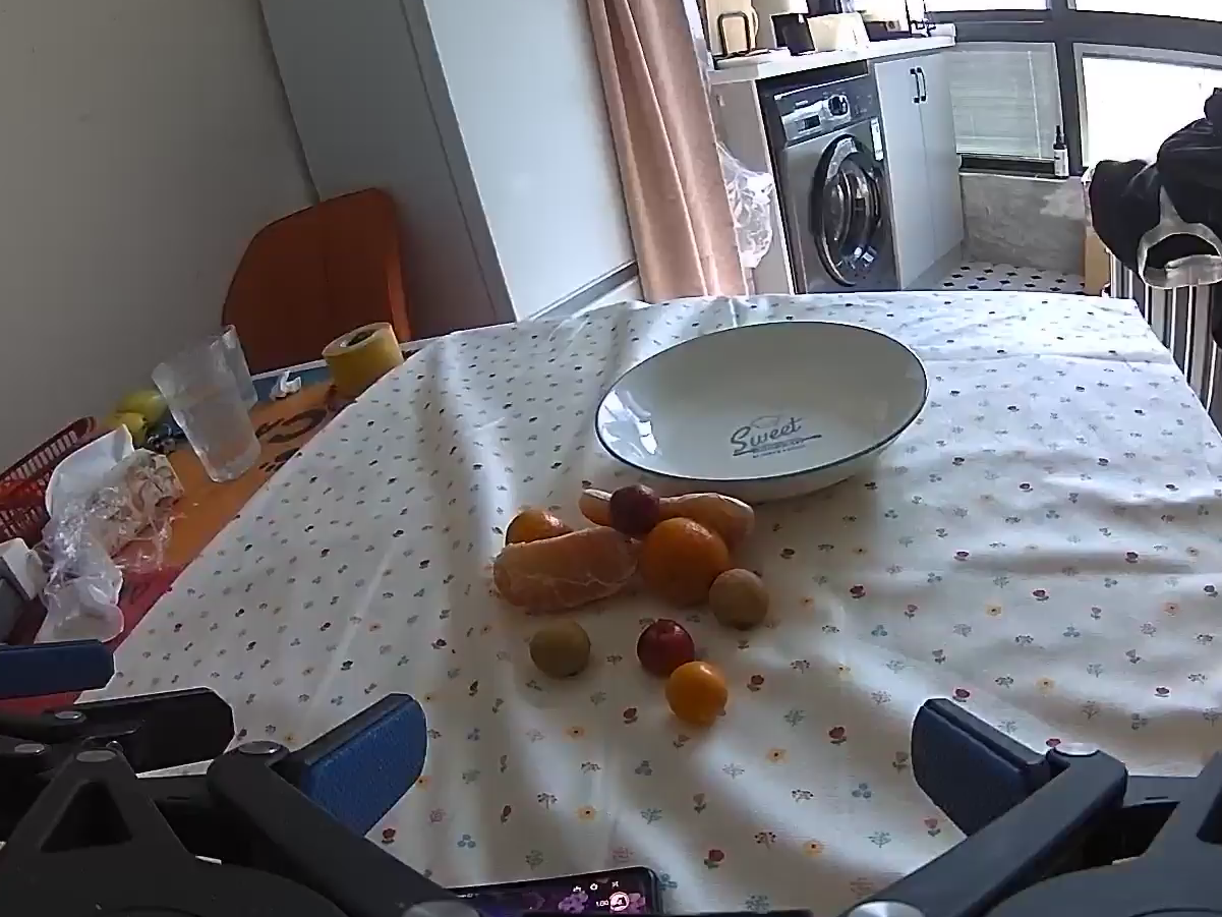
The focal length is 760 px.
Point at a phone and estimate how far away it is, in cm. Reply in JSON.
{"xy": [618, 892], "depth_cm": 23.9}
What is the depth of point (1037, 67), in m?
2.222
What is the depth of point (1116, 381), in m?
0.455
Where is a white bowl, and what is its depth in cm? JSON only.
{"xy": [775, 409], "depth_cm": 50.2}
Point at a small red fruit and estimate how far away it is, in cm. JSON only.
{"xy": [668, 644], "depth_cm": 33.2}
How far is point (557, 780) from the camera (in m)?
0.292
